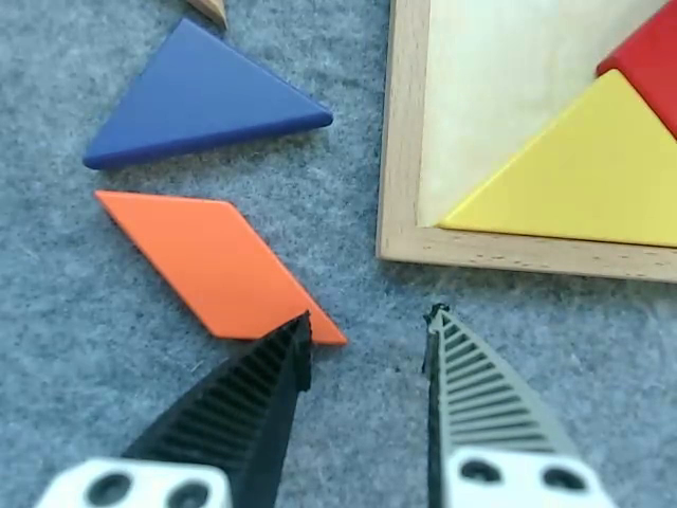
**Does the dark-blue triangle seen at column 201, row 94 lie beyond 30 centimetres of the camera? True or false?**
False.

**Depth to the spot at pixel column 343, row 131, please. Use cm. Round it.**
Approximately 14 centimetres.

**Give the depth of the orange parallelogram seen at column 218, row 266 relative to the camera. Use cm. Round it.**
Approximately 12 centimetres.

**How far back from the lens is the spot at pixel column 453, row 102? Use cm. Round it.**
Approximately 14 centimetres.

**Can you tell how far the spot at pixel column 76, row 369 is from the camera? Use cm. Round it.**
Approximately 13 centimetres.

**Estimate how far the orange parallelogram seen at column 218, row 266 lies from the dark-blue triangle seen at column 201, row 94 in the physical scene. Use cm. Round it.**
Approximately 4 centimetres.

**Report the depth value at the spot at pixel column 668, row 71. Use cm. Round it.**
Approximately 13 centimetres.

